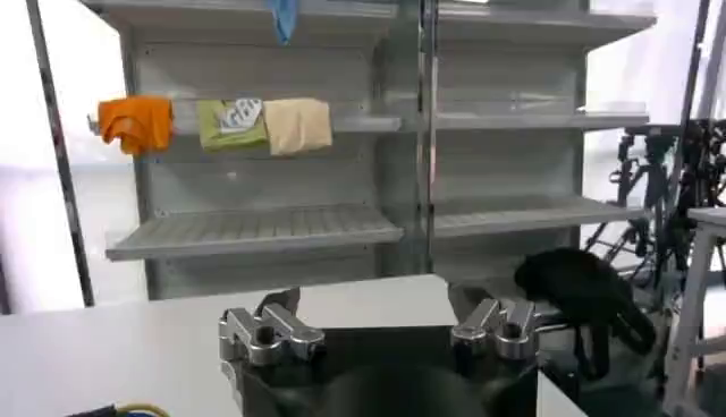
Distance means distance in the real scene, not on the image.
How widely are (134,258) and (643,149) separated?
2.101 m

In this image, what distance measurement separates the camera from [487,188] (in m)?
1.711

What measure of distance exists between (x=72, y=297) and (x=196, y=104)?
4.005 ft

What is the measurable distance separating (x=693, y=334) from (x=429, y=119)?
3.784 feet

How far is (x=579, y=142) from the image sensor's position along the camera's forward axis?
1782 mm

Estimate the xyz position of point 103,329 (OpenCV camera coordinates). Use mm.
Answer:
(-369, 162, 515)

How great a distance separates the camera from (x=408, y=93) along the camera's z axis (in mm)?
1151

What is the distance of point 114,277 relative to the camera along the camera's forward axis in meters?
1.393

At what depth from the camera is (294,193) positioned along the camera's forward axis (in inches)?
59.48

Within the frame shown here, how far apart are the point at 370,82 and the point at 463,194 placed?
2.098 feet

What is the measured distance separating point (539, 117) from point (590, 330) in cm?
76.7

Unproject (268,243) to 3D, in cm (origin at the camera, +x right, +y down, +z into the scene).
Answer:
(-30.1, 9.1, 114.6)

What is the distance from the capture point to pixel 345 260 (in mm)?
1589

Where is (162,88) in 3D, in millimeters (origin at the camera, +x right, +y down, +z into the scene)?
(-758, -466, 1371)

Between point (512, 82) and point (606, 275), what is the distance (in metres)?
0.917

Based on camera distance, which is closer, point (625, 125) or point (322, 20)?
point (322, 20)

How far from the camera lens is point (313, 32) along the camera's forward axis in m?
1.285

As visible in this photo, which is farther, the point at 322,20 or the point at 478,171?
the point at 478,171

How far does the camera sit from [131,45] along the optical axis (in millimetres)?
1314

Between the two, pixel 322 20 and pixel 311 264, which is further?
pixel 311 264

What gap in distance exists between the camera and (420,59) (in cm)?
104.2
